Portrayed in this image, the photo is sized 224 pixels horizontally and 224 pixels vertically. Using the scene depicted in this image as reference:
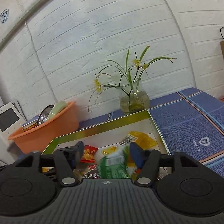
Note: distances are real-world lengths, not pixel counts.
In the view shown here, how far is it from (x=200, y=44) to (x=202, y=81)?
173mm

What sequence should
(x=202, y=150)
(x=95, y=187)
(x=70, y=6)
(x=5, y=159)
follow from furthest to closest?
(x=5, y=159)
(x=70, y=6)
(x=202, y=150)
(x=95, y=187)

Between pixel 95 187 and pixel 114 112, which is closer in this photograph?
pixel 95 187

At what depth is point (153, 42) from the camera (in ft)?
1.48

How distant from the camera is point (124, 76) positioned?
43.0 centimetres

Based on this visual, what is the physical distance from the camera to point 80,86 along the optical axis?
1.859ft

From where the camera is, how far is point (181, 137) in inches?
10.06

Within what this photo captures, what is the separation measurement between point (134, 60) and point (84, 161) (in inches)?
12.48

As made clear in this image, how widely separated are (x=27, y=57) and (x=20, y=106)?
31.1cm

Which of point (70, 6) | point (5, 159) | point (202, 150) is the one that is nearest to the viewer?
point (202, 150)

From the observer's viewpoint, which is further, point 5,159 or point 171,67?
point 5,159

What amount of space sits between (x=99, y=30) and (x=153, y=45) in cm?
23.4

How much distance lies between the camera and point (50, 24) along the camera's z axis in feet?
1.51

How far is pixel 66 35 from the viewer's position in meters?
0.48

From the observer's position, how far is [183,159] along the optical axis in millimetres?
76

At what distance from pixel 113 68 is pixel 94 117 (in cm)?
24.9

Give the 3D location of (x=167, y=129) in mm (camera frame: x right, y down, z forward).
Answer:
(145, 44, 309)

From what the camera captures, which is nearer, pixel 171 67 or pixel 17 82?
pixel 171 67

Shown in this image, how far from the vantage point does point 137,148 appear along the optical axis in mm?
111

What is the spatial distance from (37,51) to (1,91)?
0.45 m

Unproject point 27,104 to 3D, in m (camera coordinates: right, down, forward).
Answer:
(-0.505, -0.043, 0.648)

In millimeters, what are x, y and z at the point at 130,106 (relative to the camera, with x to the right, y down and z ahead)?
(65, -19, 446)

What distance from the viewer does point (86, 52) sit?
502mm
